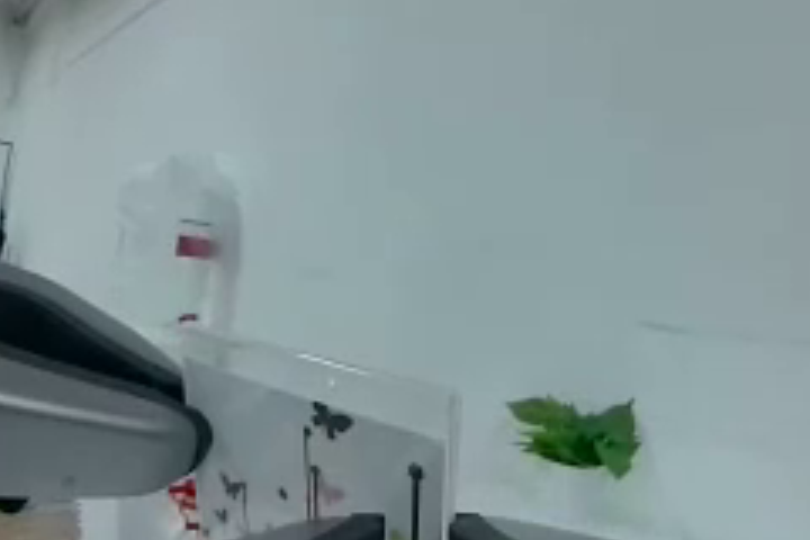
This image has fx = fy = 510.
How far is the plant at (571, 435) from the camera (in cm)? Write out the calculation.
Real size ≈ 17.0 cm
Edges: (522, 431), (640, 441)
Size in the image = sqrt((640 - 522)^2 + (441 - 431)^2) = 118 px
Distance from the camera = focal length * real size / size in the image = 510 * 17.0 / 118 = 73.5 cm
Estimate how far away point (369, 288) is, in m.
1.027
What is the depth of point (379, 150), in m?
1.049
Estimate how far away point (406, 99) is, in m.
1.022
